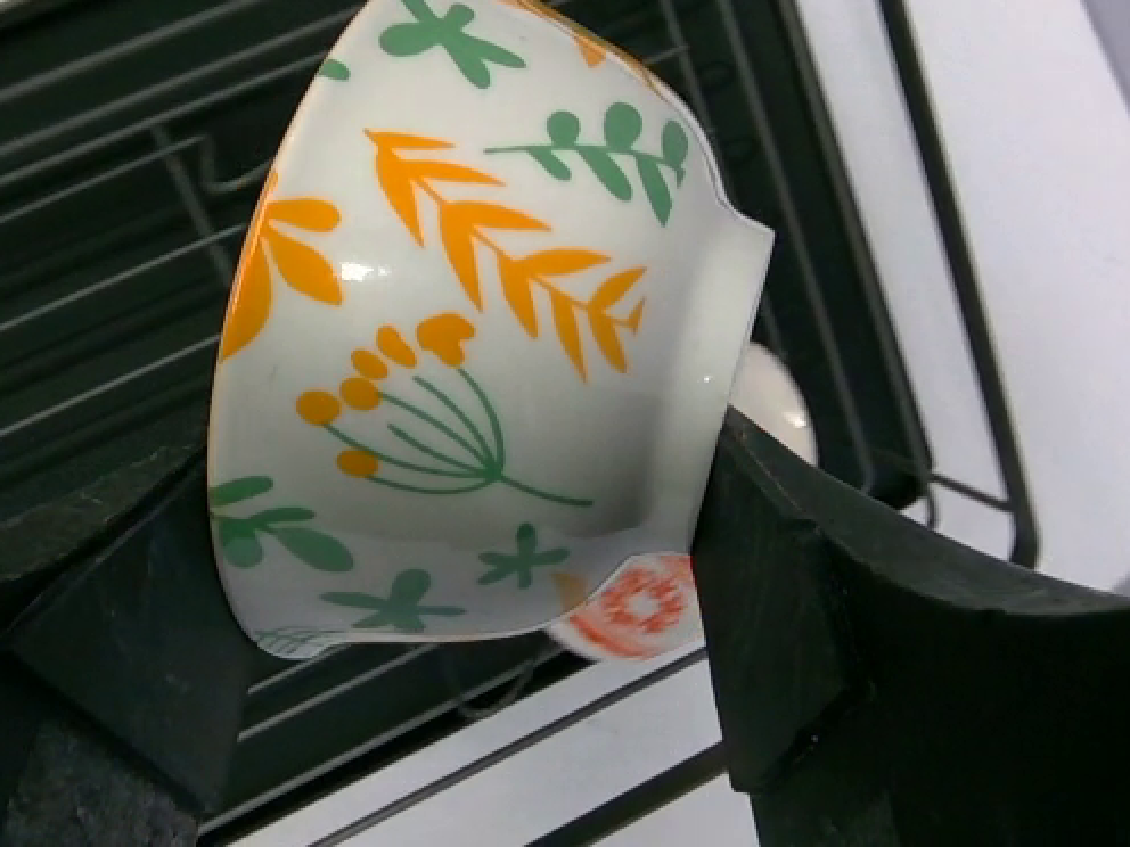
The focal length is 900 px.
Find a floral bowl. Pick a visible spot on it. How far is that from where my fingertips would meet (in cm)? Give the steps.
Where the fingertips would meet: pixel (482, 407), depth ≈ 14.9 cm
Floral bowl: pixel (488, 322), depth ≈ 10.1 cm
Ahead = object depth - fingertip depth = 10.1 - 14.9 = -4.8 cm
Right of the fingertips ≈ 0.2 cm
Down from the fingertips ≈ -1.6 cm
Straight-line distance = sqrt(ahead^2 + right^2 + down^2) = sqrt((-4.8)^2 + 0.2^2 + (-1.6)^2) = 5.1 cm
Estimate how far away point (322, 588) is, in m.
0.110
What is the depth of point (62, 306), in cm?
28.5
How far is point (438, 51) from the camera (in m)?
0.109
